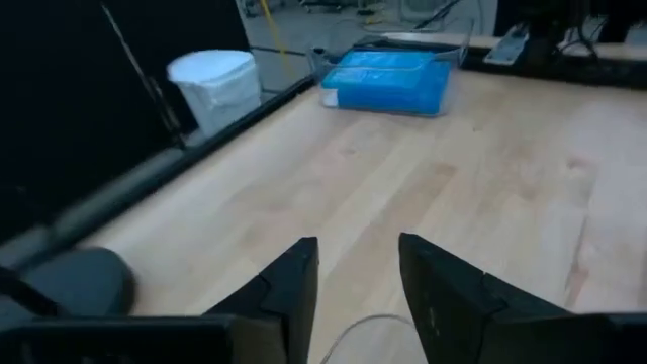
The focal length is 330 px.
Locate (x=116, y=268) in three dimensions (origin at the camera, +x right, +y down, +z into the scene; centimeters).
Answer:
(-21.8, 8.6, 33.7)

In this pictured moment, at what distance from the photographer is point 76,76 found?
1.700 meters

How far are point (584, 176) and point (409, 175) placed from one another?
0.656 feet

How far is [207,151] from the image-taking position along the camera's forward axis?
0.529m

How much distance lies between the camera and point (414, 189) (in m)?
0.406

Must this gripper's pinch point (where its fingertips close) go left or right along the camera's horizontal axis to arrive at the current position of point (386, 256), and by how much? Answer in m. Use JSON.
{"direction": "right", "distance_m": 0.052}

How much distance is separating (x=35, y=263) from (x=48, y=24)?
5.827ft

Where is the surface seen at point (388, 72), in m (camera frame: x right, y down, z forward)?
(0.108, -0.197, 0.568)

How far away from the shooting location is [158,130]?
2.124 meters

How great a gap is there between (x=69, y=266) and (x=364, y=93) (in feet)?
1.521

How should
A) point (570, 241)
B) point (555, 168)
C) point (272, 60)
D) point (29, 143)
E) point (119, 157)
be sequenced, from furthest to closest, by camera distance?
point (272, 60)
point (119, 157)
point (29, 143)
point (555, 168)
point (570, 241)

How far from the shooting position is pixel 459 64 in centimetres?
60.7

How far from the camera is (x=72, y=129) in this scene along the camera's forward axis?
1738 millimetres

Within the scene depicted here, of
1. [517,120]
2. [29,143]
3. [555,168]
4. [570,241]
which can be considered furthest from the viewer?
[29,143]

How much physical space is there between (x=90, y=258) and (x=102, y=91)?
6.155ft

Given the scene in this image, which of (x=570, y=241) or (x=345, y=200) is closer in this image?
(x=570, y=241)

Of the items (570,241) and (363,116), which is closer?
(570,241)

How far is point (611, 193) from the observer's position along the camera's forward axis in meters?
0.355

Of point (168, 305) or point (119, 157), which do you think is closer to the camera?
point (168, 305)

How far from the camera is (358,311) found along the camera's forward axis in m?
0.295

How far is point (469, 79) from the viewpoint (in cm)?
60.3

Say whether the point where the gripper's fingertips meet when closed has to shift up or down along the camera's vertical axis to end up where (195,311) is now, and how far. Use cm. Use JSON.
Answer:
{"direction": "down", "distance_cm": 10.3}

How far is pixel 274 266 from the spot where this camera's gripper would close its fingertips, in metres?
0.038

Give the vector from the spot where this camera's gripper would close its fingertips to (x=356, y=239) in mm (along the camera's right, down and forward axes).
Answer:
(23, 40, 251)

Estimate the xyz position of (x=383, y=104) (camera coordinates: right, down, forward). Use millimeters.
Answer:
(96, -135, 547)

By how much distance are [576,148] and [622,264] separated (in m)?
0.184

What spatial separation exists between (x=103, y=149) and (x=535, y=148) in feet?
7.040
